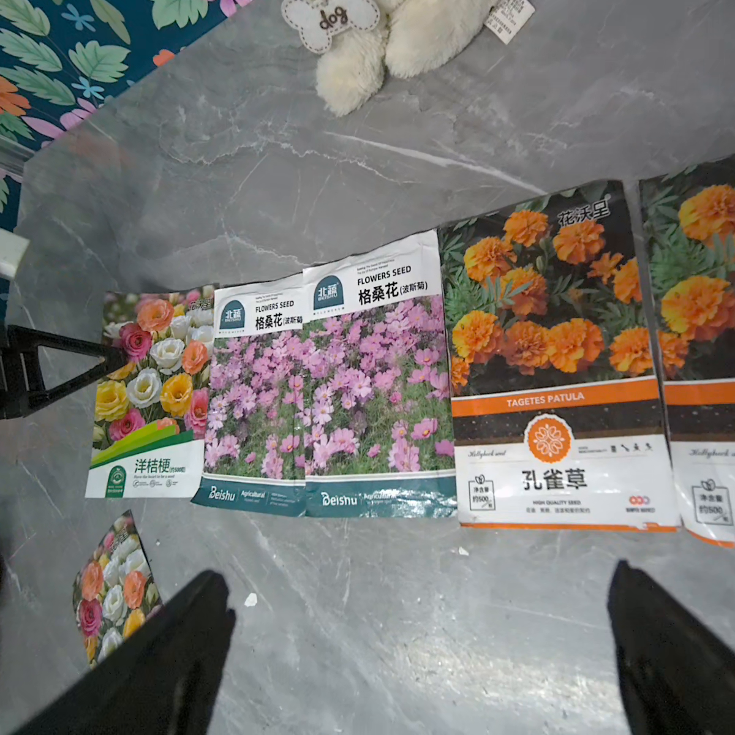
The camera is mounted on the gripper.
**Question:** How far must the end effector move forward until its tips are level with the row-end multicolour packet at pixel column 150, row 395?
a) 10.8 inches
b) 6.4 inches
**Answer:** a)

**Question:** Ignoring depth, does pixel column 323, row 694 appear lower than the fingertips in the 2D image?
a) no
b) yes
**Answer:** b)

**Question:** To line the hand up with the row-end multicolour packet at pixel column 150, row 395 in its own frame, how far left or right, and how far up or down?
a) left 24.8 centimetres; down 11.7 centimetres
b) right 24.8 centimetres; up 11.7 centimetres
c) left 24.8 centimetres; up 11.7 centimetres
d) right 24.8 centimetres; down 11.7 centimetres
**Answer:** a)

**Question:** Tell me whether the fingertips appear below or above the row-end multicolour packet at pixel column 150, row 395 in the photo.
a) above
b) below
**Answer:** b)

